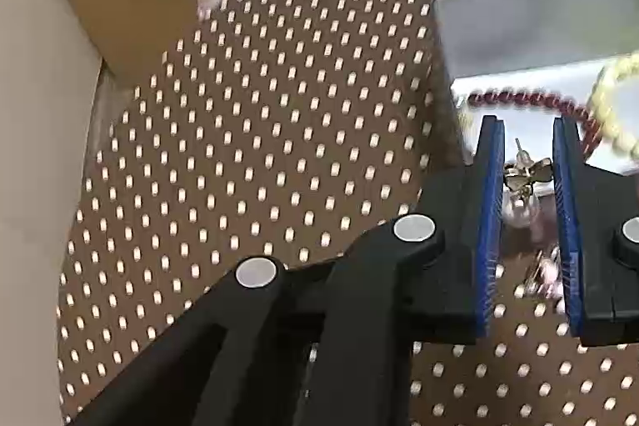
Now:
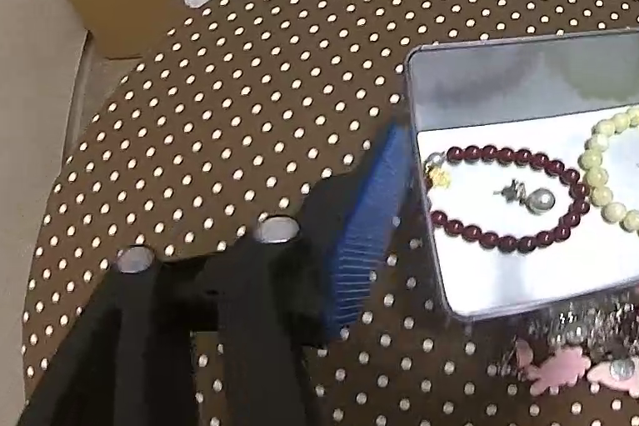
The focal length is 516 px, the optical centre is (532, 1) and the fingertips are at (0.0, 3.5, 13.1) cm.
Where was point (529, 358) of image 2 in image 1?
[553, 274]
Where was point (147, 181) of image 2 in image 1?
[179, 172]
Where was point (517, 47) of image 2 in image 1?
out of view
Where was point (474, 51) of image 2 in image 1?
out of view
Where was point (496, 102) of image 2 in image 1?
[511, 52]
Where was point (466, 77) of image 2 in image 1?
[483, 28]
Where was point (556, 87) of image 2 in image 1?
[564, 38]
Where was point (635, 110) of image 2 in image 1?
[636, 56]
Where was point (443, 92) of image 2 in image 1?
[461, 43]
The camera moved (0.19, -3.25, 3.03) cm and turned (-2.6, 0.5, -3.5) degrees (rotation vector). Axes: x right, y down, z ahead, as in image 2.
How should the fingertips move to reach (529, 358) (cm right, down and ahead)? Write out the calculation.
Same point in image 1: (553, 274)
Lens distortion: too large to triangulate
Estimated depth ≈ 16.5 cm
Right of the camera ≈ -0.1 cm
Down from the camera ≈ 13.8 cm
Offset = (right, down, depth) − fingertips = (-0.1, 13.8, 16.5) − (0.0, 3.5, 13.1) = (-0.1, 10.3, 3.4) cm
Would the fingertips close on that exact spot? no
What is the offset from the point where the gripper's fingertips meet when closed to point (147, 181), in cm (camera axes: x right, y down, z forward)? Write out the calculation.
Same point in image 1: (179, 172)
Lens distortion: too large to triangulate
Estimated depth ≈ 17.7 cm
Right of the camera ≈ -17.7 cm
Down from the camera ≈ 8.2 cm
Offset = (right, down, depth) − fingertips = (-17.7, 8.2, 17.7) − (0.0, 3.5, 13.1) = (-17.7, 4.7, 4.6) cm
Would the fingertips close on that exact spot? no
